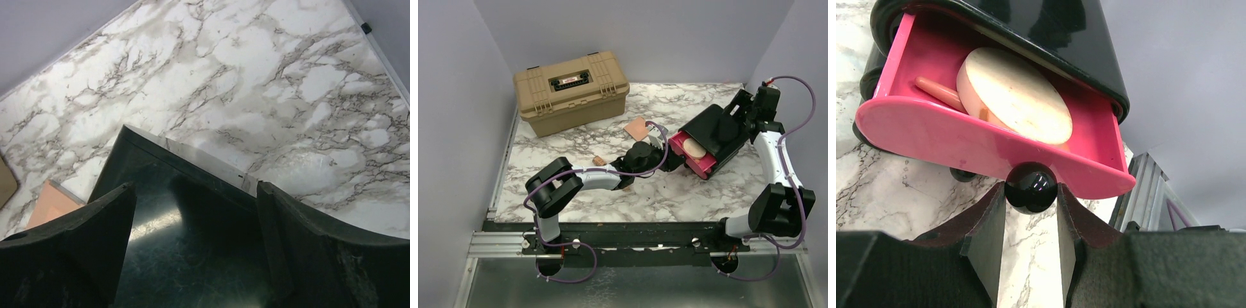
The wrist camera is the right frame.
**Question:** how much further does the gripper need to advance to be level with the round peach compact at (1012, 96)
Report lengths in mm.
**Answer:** About 53 millimetres along the axis.

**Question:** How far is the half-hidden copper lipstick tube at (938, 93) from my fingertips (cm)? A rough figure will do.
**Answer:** That's about 8 centimetres.

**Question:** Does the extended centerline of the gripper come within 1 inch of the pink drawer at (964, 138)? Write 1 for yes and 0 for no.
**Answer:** 0

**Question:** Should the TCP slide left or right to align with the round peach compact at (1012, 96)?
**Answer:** My answer: left.

